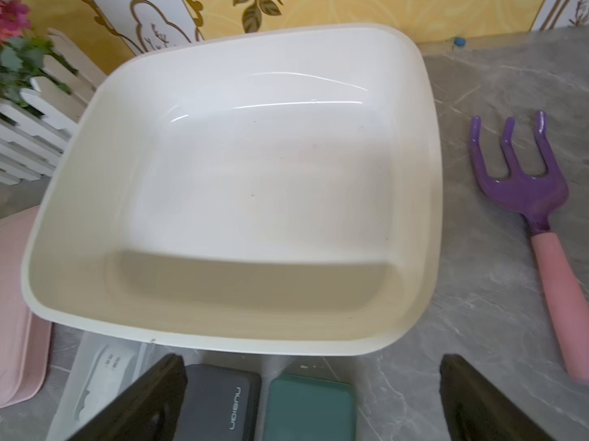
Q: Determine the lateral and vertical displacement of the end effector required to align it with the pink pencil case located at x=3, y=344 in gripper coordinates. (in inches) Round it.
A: Left by 12 inches, down by 6 inches.
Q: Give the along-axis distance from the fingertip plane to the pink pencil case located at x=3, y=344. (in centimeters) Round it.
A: 13 centimeters.
